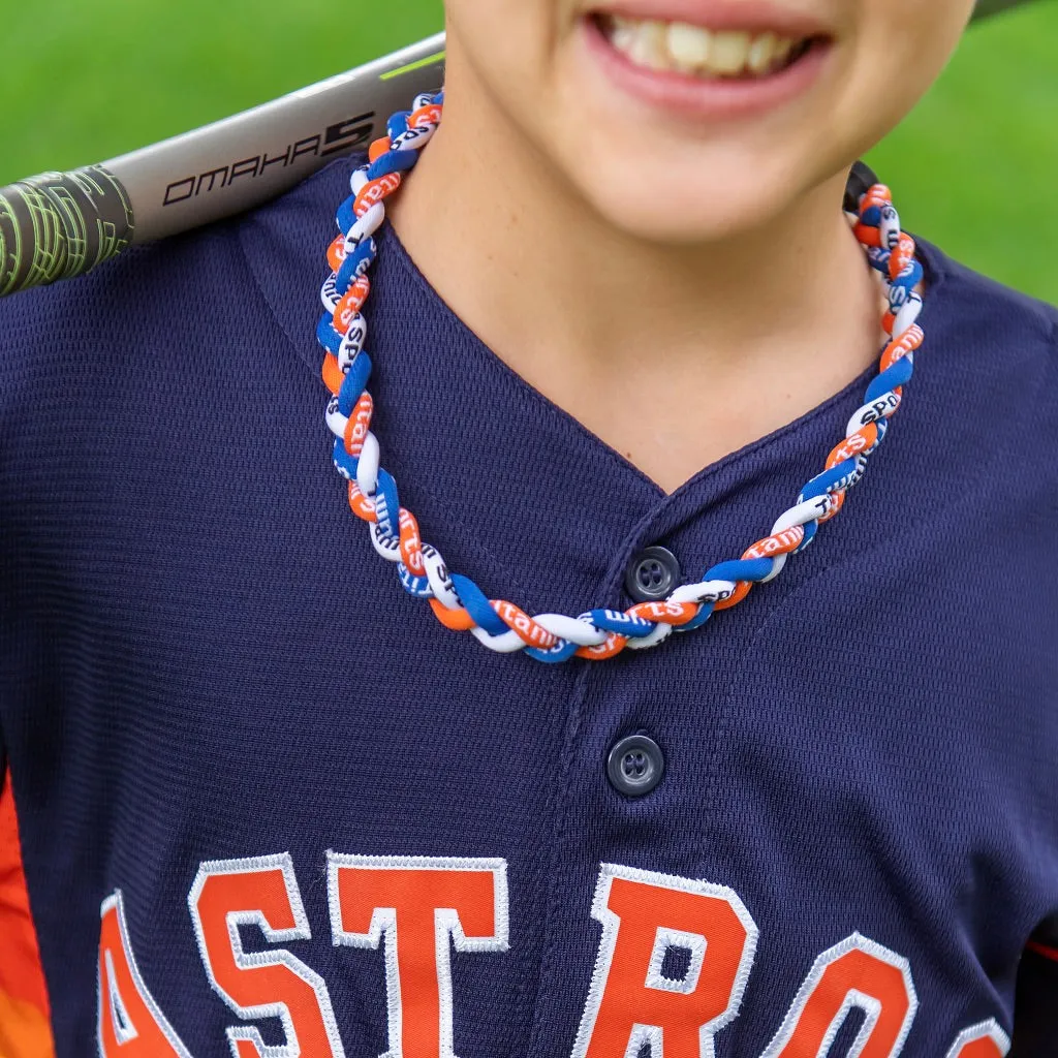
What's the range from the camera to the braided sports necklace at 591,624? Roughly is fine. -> Roughly 565 millimetres from the viewpoint.
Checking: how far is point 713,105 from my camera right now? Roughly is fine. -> I'd say 528 millimetres.
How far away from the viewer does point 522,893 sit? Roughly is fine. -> The camera is 574 millimetres from point 522,893.
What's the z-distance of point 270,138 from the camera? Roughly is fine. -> Close to 619 millimetres.
